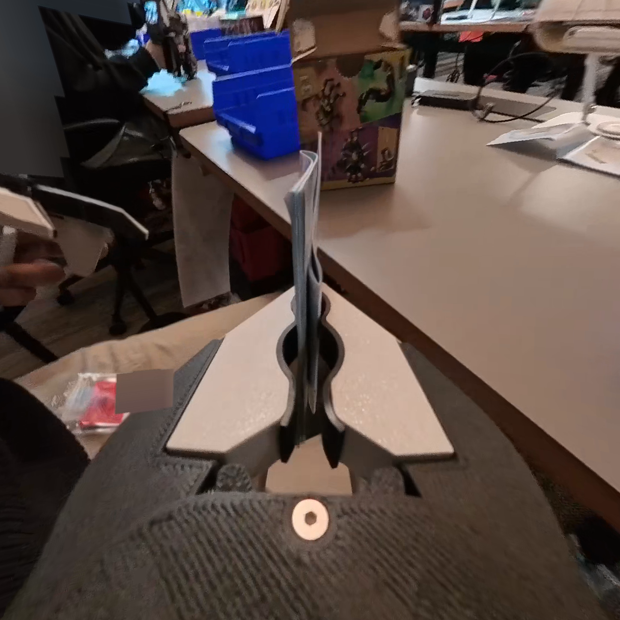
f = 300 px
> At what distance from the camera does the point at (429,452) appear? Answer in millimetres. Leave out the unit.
64
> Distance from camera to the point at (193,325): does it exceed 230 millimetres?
Yes.
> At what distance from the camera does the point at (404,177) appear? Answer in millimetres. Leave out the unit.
475
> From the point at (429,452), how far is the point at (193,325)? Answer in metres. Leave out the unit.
0.41
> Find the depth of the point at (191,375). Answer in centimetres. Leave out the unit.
8
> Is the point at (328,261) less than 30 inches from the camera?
Yes.
